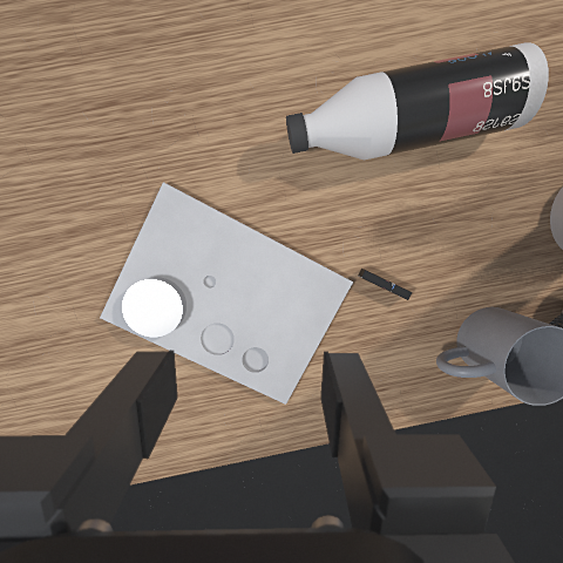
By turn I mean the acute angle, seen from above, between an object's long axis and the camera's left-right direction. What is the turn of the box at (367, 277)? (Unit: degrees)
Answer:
25 degrees
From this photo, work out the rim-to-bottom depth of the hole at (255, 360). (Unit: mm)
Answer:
6 mm
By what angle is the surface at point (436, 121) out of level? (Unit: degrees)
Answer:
37 degrees
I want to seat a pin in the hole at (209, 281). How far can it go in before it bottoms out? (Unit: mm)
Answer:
4 mm
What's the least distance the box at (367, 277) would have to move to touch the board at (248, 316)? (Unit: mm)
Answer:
8 mm
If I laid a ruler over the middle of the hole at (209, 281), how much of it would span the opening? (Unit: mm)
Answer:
12 mm
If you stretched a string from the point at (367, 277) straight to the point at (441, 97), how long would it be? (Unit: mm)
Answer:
157 mm
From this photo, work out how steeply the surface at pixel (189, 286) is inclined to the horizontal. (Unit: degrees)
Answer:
1 degree
